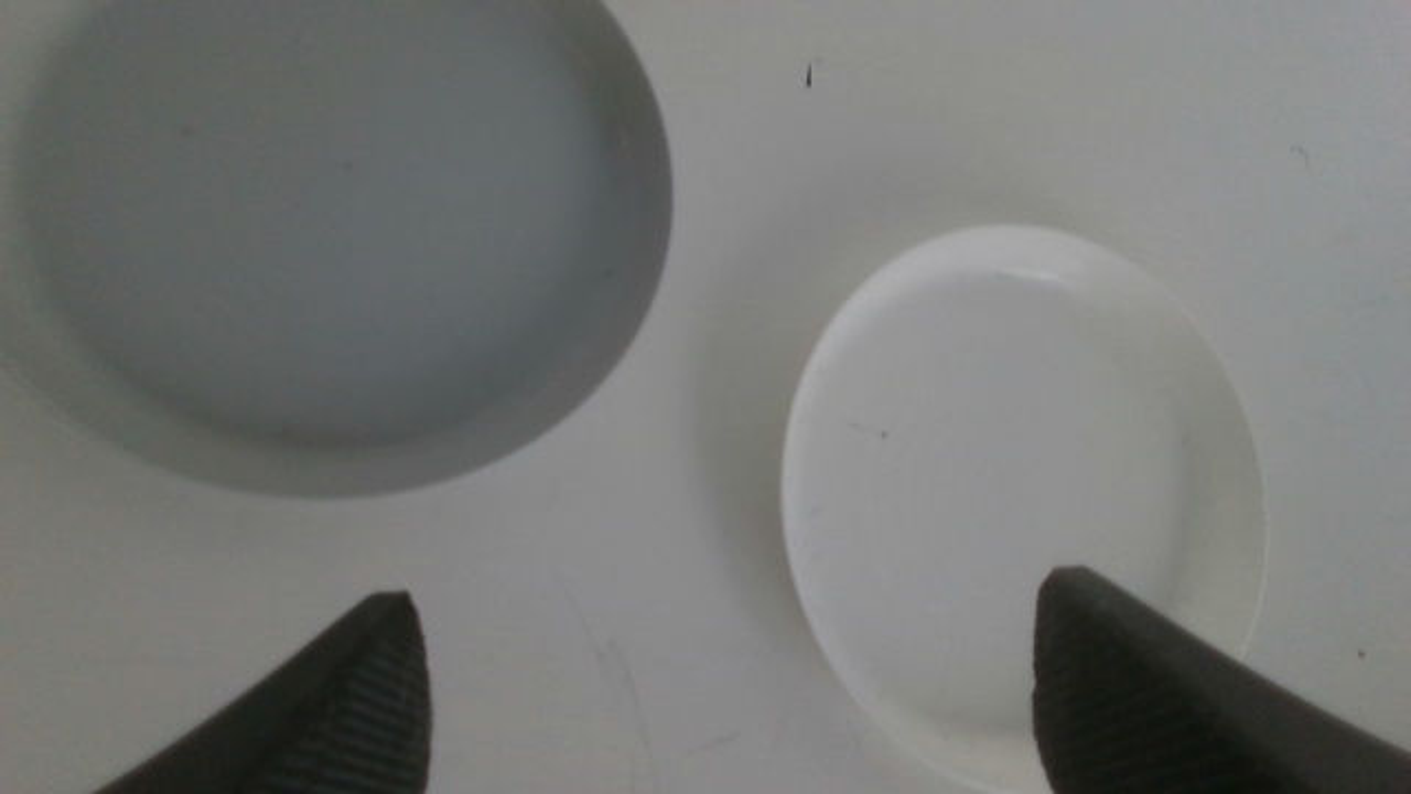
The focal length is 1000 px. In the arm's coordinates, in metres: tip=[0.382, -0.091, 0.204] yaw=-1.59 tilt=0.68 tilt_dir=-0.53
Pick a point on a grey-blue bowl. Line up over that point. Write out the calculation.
Grey-blue bowl: pixel (334, 221)
Spot straight below the gripper: (504, 631)
Error right in the image ≈ -0.047 m
Error up in the image ≈ 0.117 m
Image right, in the arm's axes = (cos(yaw), sin(yaw)) = (cos(-1.59), sin(-1.59)) = (-0.019, -1.000)
Image up, in the arm's axes = (-sin(yaw), cos(yaw)) = (1.000, -0.019)
Move = error right × image right + error up × image up = -0.047 × (-0.019, -1.000) + 0.117 × (1.000, -0.019) = (0.118, 0.045) m
New position = tip + move = (0.382, -0.091) + (0.118, 0.045) = (0.500, -0.046) m
Distance to move = √(0.118² + 0.045²) = 0.126 m
Lined up before moving (within 0.02 m)? 0.126 ≥ 0.02, so no
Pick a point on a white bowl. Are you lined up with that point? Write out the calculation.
White bowl: pixel (1026, 497)
Spot straight below the gripper: (504, 631)
Error right in the image ≈ 0.179 m
Error up in the image ≈ 0.036 m
Image right, in the arm's axes = (cos(yaw), sin(yaw)) = (cos(-1.59), sin(-1.59)) = (-0.019, -1.000)
Image up, in the arm's axes = (-sin(yaw), cos(yaw)) = (1.000, -0.019)
Move = error right × image right + error up × image up = 0.179 × (-0.019, -1.000) + 0.036 × (1.000, -0.019) = (0.033, -0.180) m
New position = tip + move = (0.382, -0.091) + (0.033, -0.180) = (0.415, -0.271) m
Distance to move = √(0.033² + (-0.180)²) = 0.183 m
Lined up (within 0.02 m)? 0.183 ≥ 0.02, so no
